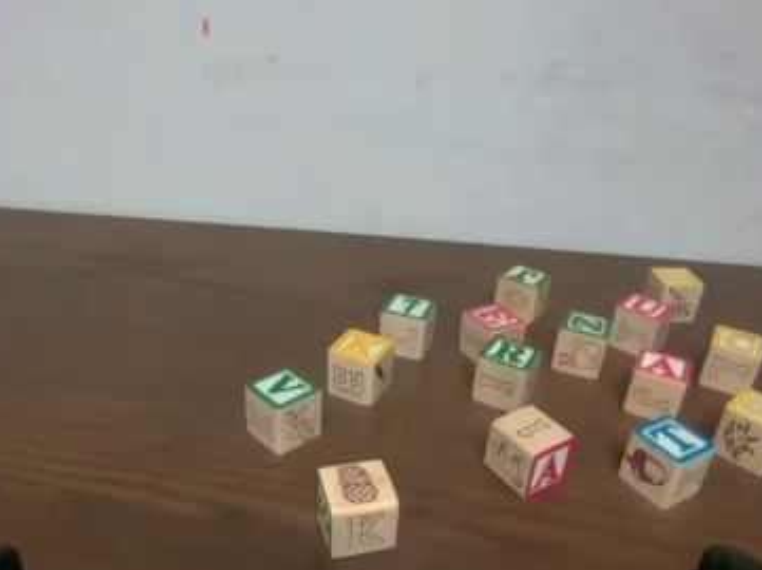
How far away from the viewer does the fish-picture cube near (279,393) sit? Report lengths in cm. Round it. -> 36 centimeters
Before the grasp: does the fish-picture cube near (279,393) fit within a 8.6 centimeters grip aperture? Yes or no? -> Yes
